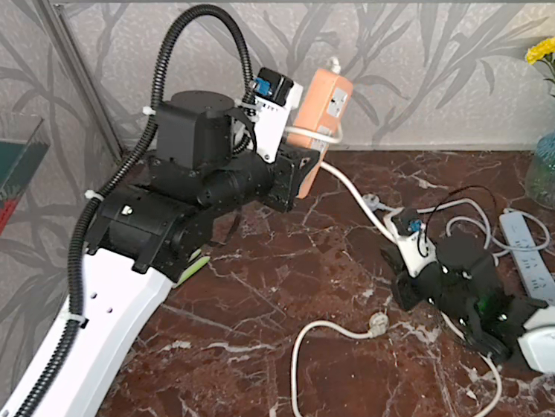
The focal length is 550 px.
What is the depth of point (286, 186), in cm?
59.2
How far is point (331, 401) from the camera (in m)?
0.879
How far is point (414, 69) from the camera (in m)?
1.122
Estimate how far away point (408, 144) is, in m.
1.270
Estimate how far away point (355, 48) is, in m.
1.083
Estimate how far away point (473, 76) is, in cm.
113.6
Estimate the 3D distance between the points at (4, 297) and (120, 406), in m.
0.259
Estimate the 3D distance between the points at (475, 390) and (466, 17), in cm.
66.6
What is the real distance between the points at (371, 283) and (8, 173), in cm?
60.0
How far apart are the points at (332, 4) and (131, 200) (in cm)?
66.8
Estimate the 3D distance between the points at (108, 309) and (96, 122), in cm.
85.0
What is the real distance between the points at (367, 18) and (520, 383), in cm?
69.8
